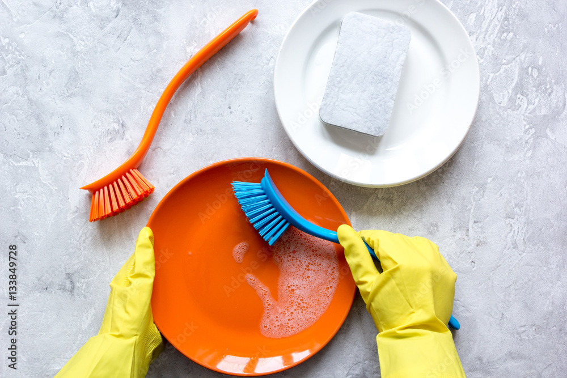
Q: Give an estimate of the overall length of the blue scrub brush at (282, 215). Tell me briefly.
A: The longest visible dimension of the blue scrub brush at (282, 215) is 28.4 centimetres.
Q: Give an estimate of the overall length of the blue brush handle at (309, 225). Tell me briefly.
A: The longest visible dimension of the blue brush handle at (309, 225) is 26.3 centimetres.
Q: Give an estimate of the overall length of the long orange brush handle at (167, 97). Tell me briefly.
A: The longest visible dimension of the long orange brush handle at (167, 97) is 27.8 centimetres.
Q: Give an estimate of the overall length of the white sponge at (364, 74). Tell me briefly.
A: The longest visible dimension of the white sponge at (364, 74) is 12.1 centimetres.
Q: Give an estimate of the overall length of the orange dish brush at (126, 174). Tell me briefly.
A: The longest visible dimension of the orange dish brush at (126, 174) is 29.5 centimetres.
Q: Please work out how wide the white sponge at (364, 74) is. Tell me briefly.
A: Edge to edge, the white sponge at (364, 74) spans 7.2 centimetres.
